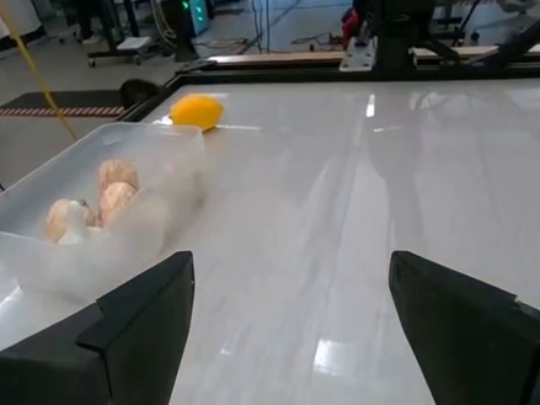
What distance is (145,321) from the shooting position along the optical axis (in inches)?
2.84

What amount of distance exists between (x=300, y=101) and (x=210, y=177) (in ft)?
0.736

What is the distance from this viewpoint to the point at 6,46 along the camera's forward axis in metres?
5.609

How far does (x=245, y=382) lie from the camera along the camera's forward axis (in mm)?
241

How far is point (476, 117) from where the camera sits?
19.47 inches

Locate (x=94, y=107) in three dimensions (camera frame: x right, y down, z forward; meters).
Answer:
(-1.474, -0.793, 3.286)

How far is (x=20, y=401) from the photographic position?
41mm

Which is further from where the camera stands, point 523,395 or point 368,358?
point 368,358

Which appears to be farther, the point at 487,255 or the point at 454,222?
the point at 454,222

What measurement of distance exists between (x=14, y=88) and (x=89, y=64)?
2.679ft

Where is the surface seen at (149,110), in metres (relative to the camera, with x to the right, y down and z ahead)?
(-0.192, -0.147, 0.629)

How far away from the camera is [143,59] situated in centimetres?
428.1

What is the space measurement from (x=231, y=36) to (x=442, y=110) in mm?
4190

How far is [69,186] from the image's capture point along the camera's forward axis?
386mm

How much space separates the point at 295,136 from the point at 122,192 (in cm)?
23.2

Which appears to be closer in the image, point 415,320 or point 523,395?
point 523,395

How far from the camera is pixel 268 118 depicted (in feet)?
1.831
